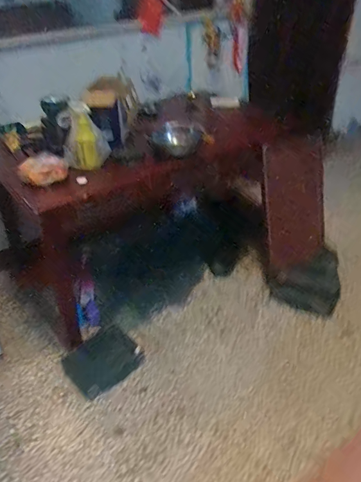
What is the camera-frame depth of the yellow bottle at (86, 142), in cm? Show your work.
Edge pixels: (80, 113), (91, 170)
True span across the view ≈ 21.4 cm
Apparent span = √((91 - 80)² + (170 - 113)²) = 58 px
Focal length ≈ 400 px
Distance = focal length × true span / apparent span = 400 × 21.4 / 58 = 147.6 cm
